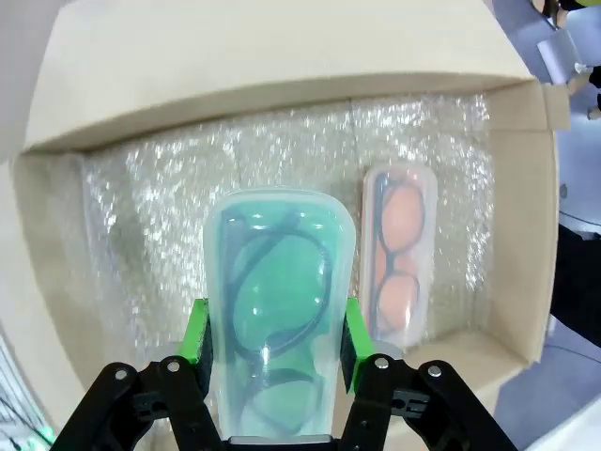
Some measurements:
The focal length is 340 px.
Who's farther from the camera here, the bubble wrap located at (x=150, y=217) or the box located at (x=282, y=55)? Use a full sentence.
Ranking the bubble wrap located at (x=150, y=217) and the box located at (x=282, y=55) by depth, the farther comes out as the bubble wrap.
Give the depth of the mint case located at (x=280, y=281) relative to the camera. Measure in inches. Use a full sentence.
The mint case located at (x=280, y=281) appears at a camera distance of 5.0 inches.
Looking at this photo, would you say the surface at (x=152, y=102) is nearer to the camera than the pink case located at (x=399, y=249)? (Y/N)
Y
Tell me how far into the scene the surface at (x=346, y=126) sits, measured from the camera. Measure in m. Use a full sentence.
The distance from the camera to the surface at (x=346, y=126) is 0.260 meters.
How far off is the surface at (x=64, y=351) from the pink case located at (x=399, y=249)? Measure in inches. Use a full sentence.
The direct distance between the pink case located at (x=399, y=249) and the surface at (x=64, y=351) works out to 10.2 inches.
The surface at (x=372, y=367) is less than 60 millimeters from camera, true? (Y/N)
N
